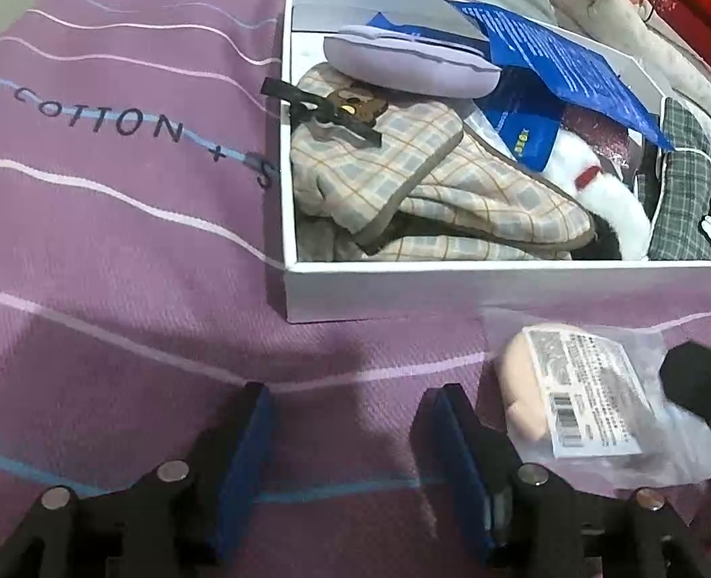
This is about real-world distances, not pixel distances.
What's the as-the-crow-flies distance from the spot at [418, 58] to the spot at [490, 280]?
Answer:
8.1cm
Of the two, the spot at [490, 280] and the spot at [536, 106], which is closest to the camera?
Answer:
the spot at [490, 280]
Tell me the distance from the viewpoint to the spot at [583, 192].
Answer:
14.8cm
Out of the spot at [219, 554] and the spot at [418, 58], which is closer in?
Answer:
the spot at [219, 554]
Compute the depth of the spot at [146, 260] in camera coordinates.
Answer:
10.9cm
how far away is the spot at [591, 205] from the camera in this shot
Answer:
14.6cm
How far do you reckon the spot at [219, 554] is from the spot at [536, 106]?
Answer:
19.5cm
